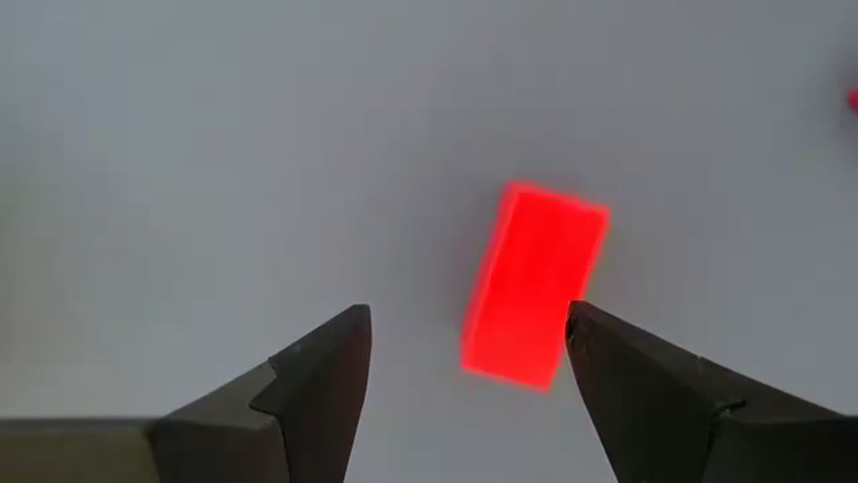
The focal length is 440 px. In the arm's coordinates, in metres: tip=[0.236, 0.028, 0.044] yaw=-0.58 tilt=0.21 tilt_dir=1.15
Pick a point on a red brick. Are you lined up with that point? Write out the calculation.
Red brick: at (534, 286)
Where the gripper would land: (464, 274)
Error right in the picture ≈ 0.021 m
Error up in the picture ≈ 0.001 m
Picture right, in the arm's axes = (cos(yaw), sin(yaw)) = (cos(-0.58), sin(-0.58)) = (0.836, -0.548)
Picture up, in the arm's axes = (-sin(yaw), cos(yaw)) = (0.548, 0.836)
Move = error right · picture right + error up · picture up = 0.021 · (0.836, -0.548) + 0.001 · (0.548, 0.836) = (0.018, -0.011) m
Goal = tip + move = (0.236, 0.028) + (0.018, -0.011) = (0.254, 0.017) m
Length of the move = √(0.018² + (-0.011)²) = 0.021 m
Lined up (within 0.02 m)? 0.021 ≥ 0.02, so no
